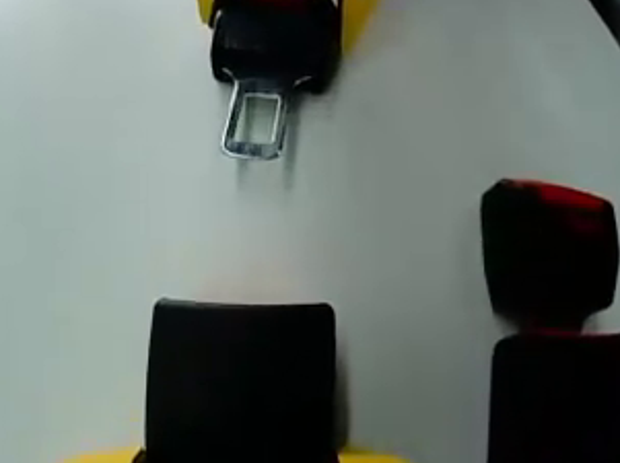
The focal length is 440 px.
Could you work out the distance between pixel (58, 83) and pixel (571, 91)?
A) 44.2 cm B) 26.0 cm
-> B)
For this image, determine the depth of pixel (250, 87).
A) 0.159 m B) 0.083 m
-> A)
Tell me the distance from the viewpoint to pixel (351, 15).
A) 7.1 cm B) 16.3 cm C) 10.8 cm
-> B)
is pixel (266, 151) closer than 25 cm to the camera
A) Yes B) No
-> A)
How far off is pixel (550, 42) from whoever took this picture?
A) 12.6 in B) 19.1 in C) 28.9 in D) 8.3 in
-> D)
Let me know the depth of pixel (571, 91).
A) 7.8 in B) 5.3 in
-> A)
